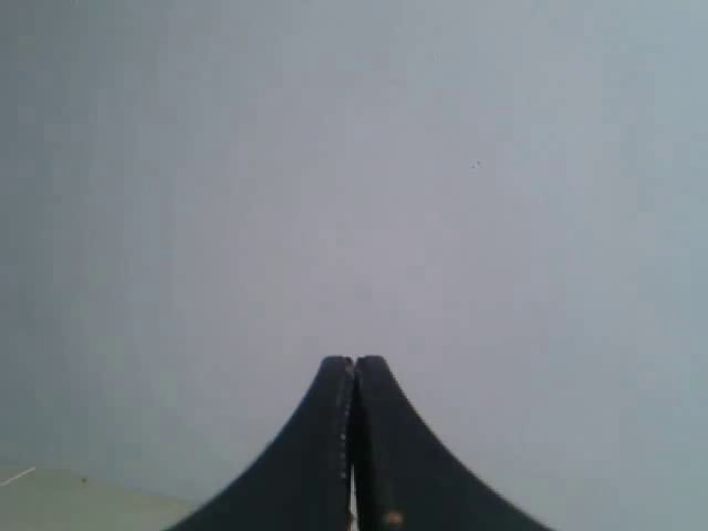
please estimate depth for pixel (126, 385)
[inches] 26.7 inches
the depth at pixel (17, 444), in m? 0.744 meters
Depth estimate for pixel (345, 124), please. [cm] 53.5 centimeters
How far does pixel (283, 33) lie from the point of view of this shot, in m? 0.529 meters
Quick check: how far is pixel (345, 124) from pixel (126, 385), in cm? 42.4 centimeters
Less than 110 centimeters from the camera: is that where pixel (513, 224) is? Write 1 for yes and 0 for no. 1
